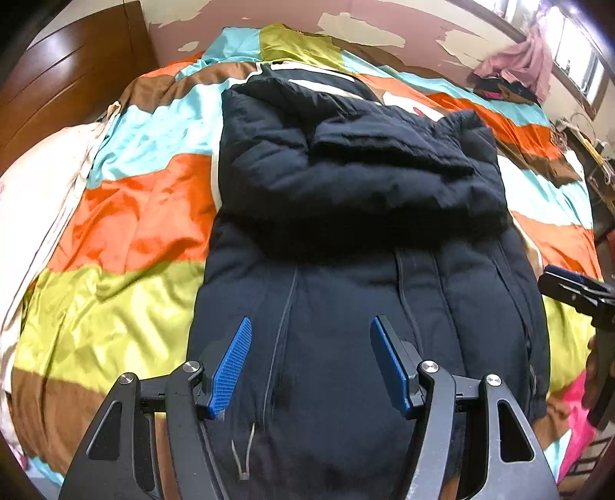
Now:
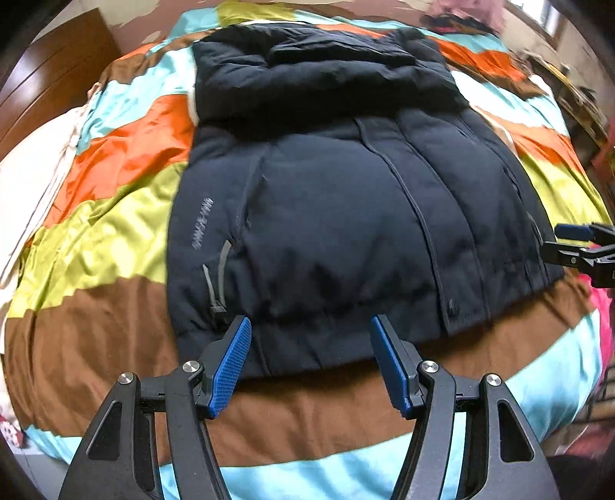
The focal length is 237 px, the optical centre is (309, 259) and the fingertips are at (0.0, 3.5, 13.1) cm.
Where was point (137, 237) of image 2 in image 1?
[150, 351]
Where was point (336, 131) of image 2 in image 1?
[372, 268]
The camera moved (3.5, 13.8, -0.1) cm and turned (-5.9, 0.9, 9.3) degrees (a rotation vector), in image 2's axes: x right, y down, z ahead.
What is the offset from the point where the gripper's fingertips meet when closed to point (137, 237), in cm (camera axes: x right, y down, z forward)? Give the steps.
In image 1: (150, 351)
Lens distortion: too large to triangulate
Depth by eye ≈ 23.1 cm
Right of the camera ≈ -20.9 cm
Down from the camera ≈ -2.6 cm
From the fingertips = (right, down, depth) − fingertips = (-20.9, -2.6, 23.1) − (0.0, 3.5, 13.1) = (-20.9, -6.1, 10.0) cm
Between the fingers? no
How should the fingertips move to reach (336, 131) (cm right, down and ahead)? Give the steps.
In image 1: (372, 268)
Lens distortion: too large to triangulate
Depth by eye ≈ 27.2 cm
Right of the camera ≈ 3.4 cm
Down from the camera ≈ -16.4 cm
From the fingertips = (right, down, depth) − fingertips = (3.4, -16.4, 27.2) − (0.0, 3.5, 13.1) = (3.4, -19.9, 14.1) cm
Between the fingers? no
